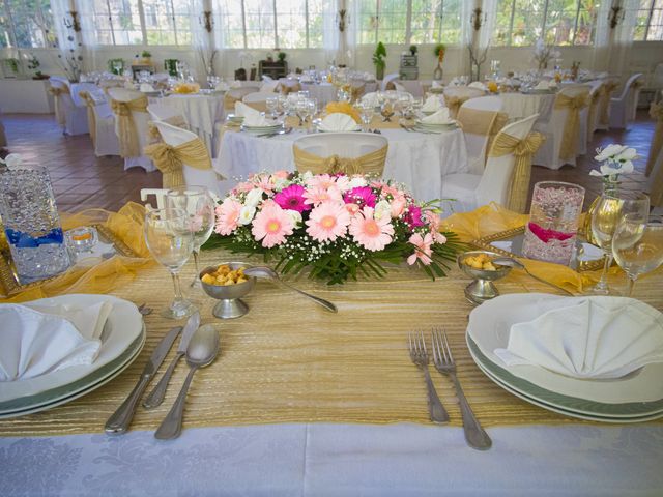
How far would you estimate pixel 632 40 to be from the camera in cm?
1012

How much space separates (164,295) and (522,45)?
11533 mm

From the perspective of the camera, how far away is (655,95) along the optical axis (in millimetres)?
10203

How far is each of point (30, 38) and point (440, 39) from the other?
385 inches

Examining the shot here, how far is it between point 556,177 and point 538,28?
6.72 metres

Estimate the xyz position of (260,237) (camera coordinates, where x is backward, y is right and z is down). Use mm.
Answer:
(-1037, -162, -25)

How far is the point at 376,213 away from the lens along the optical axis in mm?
1033

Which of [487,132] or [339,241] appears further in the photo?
[487,132]

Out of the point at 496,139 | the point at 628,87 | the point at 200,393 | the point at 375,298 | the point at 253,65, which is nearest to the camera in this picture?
the point at 200,393

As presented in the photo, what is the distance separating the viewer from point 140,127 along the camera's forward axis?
561 cm

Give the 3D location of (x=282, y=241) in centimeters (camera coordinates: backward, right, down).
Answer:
(-104, -11, -2)

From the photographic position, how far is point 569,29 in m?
10.2

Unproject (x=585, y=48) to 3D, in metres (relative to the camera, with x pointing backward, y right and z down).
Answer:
(-10.29, 5.75, -4.53)

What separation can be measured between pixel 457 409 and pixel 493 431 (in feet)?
0.19

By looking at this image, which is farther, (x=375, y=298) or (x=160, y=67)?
(x=160, y=67)

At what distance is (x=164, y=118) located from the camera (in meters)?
3.07

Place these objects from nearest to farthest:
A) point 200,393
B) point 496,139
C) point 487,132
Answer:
point 200,393 → point 496,139 → point 487,132

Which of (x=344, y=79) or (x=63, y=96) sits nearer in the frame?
(x=344, y=79)

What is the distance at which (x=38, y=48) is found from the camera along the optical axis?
11.0 metres

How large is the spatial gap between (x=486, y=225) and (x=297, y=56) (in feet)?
34.2

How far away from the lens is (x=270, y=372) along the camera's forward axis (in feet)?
2.45

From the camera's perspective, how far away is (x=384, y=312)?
93 cm

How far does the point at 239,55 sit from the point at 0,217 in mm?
10670
